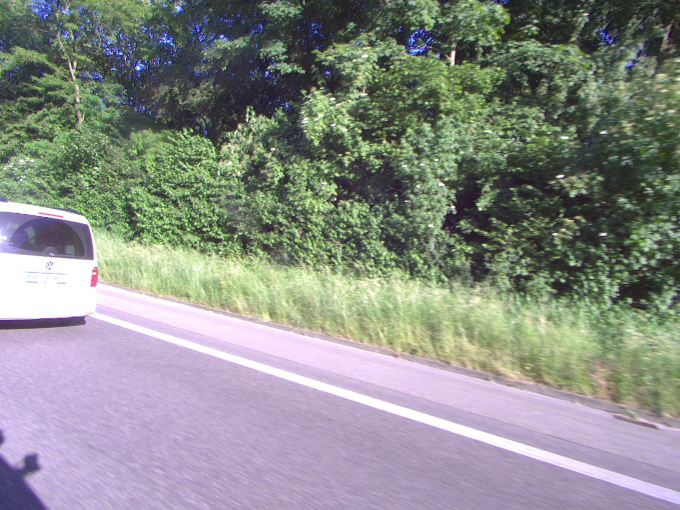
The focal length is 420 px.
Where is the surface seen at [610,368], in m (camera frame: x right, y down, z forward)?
(4.19, 1.70, 6.56)

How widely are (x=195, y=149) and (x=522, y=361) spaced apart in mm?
14651

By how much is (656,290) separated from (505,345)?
15.4 ft

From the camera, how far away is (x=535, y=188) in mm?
10697

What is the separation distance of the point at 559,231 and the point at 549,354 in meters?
4.69

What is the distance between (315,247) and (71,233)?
7.48 metres

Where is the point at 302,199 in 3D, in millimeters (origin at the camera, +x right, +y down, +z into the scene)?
(-1242, -1724, 13729)

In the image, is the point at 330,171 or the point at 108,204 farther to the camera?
the point at 108,204

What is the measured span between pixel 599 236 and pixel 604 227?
0.27 meters

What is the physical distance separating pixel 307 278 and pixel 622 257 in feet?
24.3

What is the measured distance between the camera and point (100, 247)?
633 cm

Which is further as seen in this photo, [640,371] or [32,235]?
[640,371]

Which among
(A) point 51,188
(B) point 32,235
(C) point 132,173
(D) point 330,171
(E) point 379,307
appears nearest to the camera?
(B) point 32,235

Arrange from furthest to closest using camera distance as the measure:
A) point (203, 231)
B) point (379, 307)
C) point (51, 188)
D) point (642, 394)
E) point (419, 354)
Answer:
point (51, 188), point (203, 231), point (379, 307), point (419, 354), point (642, 394)

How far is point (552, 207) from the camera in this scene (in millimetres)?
10319

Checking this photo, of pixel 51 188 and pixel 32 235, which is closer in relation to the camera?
pixel 32 235

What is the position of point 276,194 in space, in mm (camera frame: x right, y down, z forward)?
(-2234, -2045, 14618)

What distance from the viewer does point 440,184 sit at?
11.8m

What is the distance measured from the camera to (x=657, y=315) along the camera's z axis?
30.5 ft

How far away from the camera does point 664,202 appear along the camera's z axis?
9.20m

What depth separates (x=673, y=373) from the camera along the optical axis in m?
6.36

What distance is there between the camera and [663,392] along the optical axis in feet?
20.0

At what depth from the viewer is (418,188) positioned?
11.9m
